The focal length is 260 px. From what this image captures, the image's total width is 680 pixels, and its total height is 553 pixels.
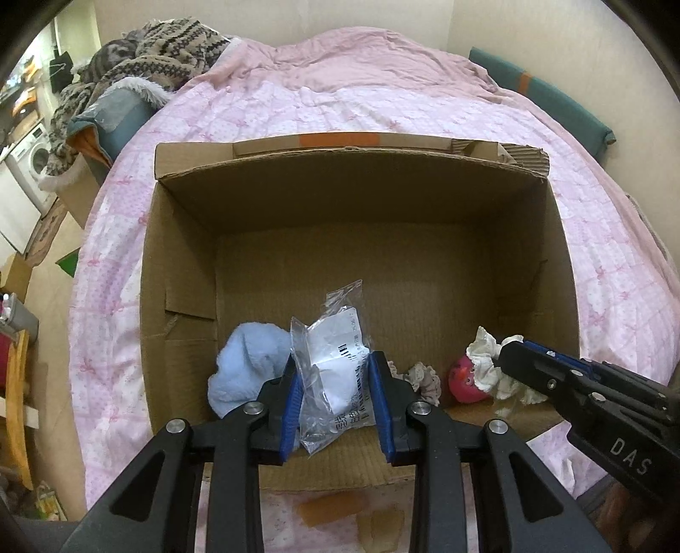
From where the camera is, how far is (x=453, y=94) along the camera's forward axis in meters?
0.68

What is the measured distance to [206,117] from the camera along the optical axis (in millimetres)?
419

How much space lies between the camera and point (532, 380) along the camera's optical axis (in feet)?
0.32

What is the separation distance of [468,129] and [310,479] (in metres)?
0.69

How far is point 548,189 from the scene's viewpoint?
140 millimetres

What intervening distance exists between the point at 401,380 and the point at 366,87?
86.4 centimetres

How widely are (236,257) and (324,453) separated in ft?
0.58

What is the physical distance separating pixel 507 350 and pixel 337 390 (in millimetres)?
92

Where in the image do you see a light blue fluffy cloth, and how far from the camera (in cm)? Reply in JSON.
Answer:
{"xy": [249, 366], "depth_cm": 14.8}

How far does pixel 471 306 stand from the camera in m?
0.22

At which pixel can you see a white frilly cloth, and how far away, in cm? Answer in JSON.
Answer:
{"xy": [489, 362], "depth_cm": 12.1}

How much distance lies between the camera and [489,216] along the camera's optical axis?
212mm

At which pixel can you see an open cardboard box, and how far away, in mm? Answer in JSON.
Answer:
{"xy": [361, 204], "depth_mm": 198}

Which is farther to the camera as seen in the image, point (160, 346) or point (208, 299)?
point (208, 299)

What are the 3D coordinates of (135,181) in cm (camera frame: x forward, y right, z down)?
(27.5, -29.5, -15.8)

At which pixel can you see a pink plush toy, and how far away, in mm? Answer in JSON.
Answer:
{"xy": [466, 379], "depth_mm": 184}

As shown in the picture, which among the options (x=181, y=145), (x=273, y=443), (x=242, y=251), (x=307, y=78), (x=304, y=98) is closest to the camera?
(x=273, y=443)

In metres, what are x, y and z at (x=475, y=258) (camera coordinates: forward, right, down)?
(0.232, 0.137, -0.030)

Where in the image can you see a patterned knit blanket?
(170, 47)

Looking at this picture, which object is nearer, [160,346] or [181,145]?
[160,346]

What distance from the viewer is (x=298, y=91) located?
1.981ft

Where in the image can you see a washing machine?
(32, 158)

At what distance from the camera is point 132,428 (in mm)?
165
